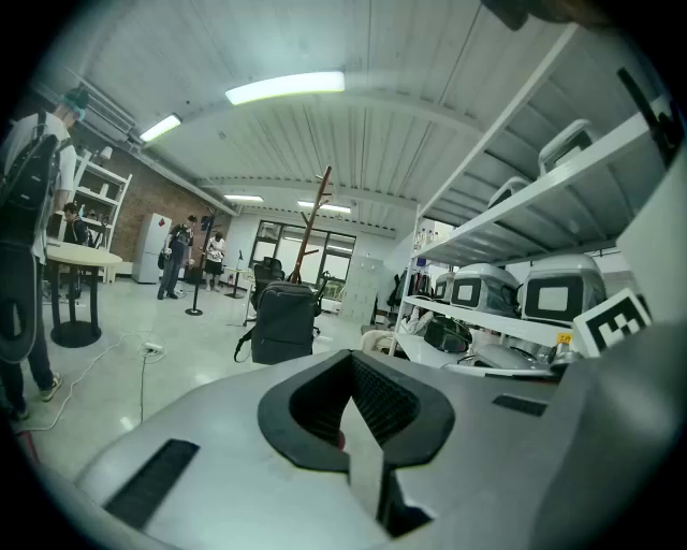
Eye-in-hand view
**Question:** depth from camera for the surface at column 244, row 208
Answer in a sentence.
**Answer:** The camera sees the surface at column 244, row 208 at a depth of 484cm.

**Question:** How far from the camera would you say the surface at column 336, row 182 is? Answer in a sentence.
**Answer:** By my estimate, the surface at column 336, row 182 is 290cm from the camera.

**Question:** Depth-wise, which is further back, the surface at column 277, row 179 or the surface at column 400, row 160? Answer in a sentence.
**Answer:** Of the surface at column 277, row 179 and the surface at column 400, row 160, the more distant from the viewpoint is the surface at column 277, row 179.

